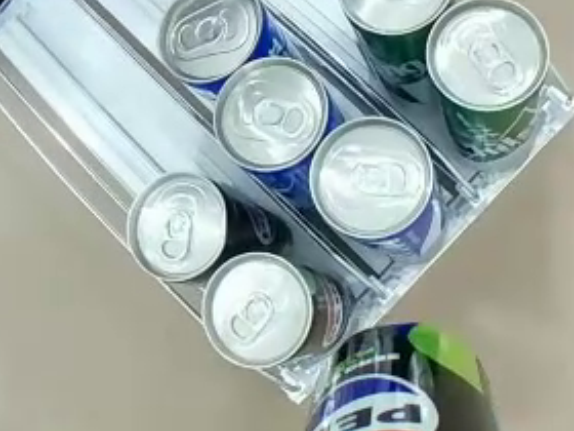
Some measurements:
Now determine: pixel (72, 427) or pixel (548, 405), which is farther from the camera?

pixel (72, 427)

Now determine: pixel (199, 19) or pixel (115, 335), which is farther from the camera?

pixel (115, 335)

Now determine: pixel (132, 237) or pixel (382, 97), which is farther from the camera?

pixel (382, 97)

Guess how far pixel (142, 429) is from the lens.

47.3 cm

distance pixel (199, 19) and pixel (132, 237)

10.7 cm

